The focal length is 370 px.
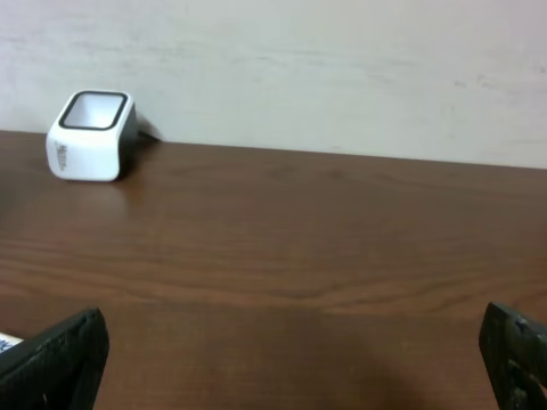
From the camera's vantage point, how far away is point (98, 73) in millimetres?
553

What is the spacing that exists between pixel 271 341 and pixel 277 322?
0.019 meters

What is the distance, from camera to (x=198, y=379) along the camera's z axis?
25.7 cm

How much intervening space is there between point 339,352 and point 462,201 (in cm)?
31.8

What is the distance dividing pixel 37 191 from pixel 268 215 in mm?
281

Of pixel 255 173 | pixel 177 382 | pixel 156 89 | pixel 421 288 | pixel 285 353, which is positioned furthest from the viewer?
pixel 156 89

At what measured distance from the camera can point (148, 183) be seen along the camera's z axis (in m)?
0.484

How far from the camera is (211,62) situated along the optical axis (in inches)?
21.16

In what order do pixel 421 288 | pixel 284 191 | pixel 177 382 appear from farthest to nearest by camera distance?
pixel 284 191
pixel 421 288
pixel 177 382

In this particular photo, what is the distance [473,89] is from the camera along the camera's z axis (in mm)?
540

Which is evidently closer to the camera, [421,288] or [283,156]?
[421,288]

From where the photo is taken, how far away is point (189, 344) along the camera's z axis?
0.281m

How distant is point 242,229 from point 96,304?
0.161m

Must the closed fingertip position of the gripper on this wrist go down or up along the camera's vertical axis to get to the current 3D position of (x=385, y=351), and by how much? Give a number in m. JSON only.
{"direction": "down", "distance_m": 0.079}

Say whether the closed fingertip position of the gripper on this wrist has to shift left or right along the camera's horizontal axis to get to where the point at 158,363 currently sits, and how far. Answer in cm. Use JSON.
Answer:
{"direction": "left", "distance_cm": 8.5}

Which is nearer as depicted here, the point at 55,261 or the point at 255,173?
the point at 55,261

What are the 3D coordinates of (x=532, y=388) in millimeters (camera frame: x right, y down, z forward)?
(58, 41, 80)

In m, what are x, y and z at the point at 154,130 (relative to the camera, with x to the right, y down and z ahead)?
(-0.189, -0.119, 0.595)

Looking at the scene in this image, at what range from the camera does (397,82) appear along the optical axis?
21.26 inches

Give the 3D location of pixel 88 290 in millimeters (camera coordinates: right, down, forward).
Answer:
(-159, 74, 323)

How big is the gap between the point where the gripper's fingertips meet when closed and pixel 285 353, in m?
0.200

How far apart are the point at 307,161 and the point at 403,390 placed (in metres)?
0.373

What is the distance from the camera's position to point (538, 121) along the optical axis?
22.02 inches

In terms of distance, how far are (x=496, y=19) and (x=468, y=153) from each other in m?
0.197

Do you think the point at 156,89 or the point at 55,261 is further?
the point at 156,89

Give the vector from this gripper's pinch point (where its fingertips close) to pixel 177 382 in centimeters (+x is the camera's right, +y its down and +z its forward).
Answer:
(-6.9, 8.7, 16.1)

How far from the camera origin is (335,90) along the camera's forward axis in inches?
21.67
